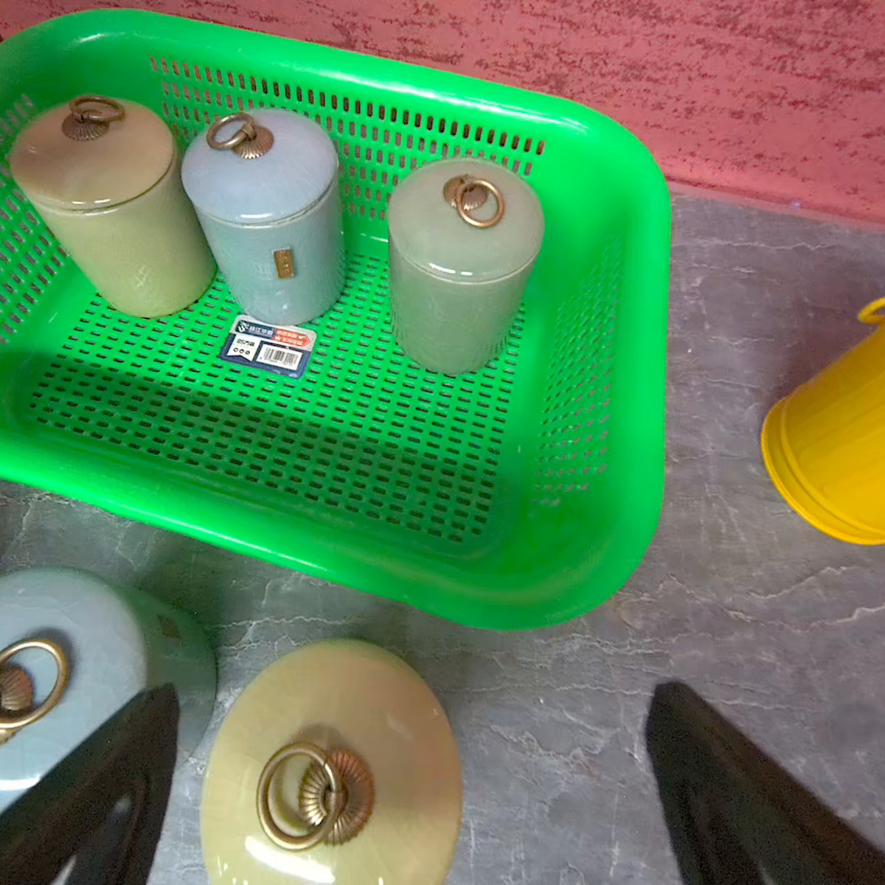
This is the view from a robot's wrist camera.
Centering the claw on the tan jar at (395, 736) means moving it 3 millimeters left and 59 millimeters down.
The forward distance from the fingertips along the gripper's pointing direction to the tan jar is 36 millimeters.
